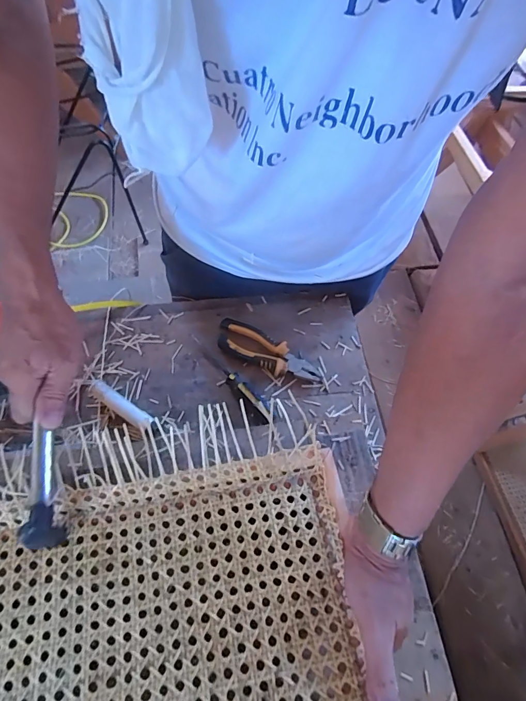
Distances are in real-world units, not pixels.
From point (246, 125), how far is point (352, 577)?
14.63 inches

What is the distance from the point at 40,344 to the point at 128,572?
0.224 m

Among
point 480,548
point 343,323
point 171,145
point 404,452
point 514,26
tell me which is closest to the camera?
point 514,26

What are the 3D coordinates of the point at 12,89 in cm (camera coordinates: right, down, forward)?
(-20.8, -21.7, 32.6)

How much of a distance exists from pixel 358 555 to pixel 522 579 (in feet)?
3.883

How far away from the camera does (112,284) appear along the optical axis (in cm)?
155.3

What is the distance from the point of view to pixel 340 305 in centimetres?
63.6

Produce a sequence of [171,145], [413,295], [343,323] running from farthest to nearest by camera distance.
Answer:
[413,295], [343,323], [171,145]

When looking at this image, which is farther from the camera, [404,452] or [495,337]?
[404,452]

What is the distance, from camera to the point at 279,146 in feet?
0.785

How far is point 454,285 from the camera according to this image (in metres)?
0.251

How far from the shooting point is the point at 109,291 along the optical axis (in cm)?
153.8

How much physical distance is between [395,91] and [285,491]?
0.350 m

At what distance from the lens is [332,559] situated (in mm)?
379

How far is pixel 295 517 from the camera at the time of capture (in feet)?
1.297

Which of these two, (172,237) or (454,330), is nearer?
(454,330)

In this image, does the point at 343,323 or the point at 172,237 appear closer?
the point at 172,237

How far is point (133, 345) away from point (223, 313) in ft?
0.472

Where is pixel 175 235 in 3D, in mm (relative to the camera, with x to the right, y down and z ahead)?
(-122, -161, 552)

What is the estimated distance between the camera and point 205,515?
39.1 centimetres

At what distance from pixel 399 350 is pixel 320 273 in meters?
0.982

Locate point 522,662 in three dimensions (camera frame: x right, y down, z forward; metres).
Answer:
(0.720, 0.865, 1.092)

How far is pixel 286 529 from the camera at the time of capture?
0.390 metres
